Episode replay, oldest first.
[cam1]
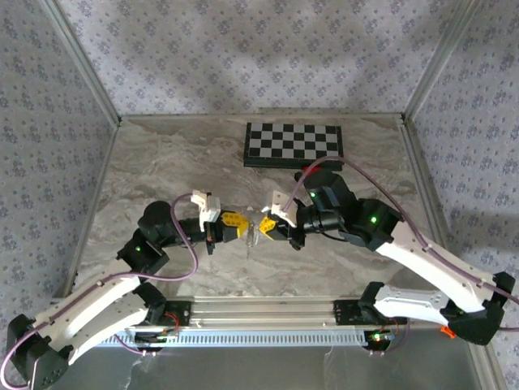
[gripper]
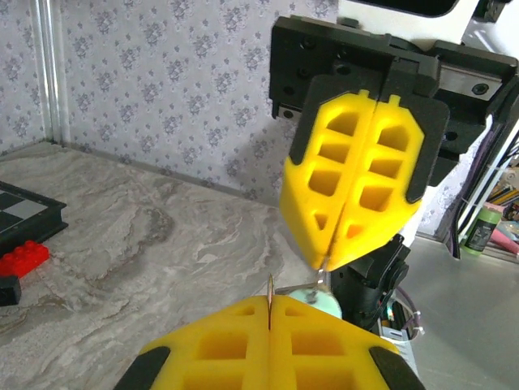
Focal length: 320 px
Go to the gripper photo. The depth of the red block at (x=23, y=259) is 42.2 centimetres.
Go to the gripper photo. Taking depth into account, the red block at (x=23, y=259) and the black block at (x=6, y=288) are 6.0 centimetres apart.
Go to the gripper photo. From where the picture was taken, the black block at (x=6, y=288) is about 37.0 centimetres away.
